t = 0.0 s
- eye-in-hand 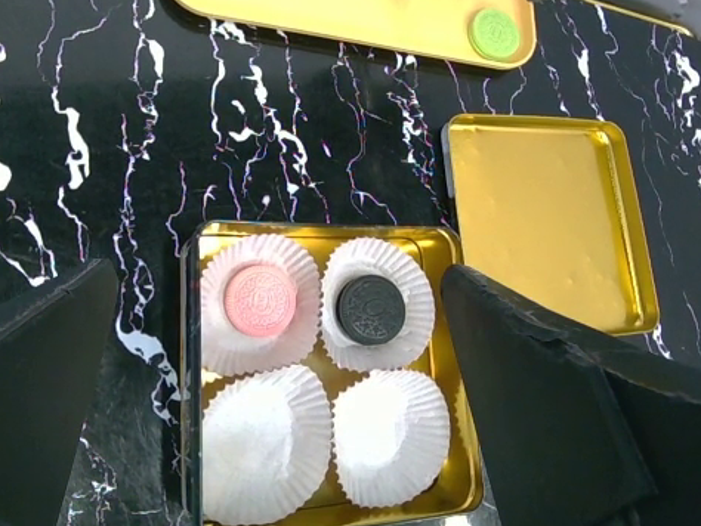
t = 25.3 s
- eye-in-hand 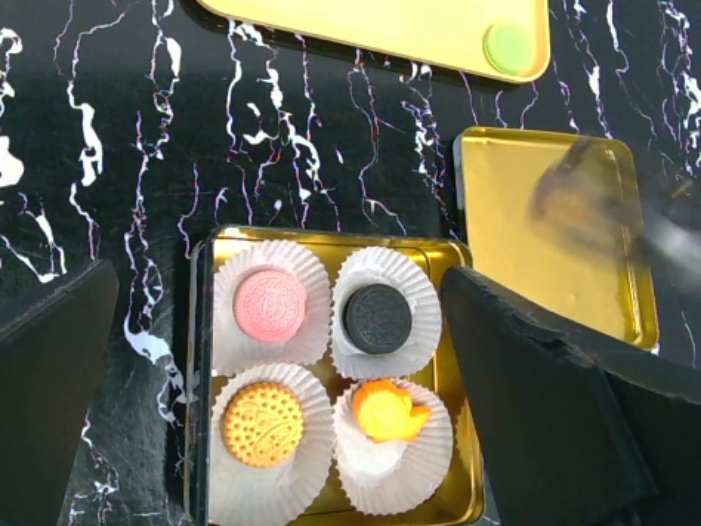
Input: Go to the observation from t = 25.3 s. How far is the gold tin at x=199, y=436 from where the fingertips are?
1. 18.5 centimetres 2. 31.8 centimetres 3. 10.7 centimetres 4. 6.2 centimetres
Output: 1
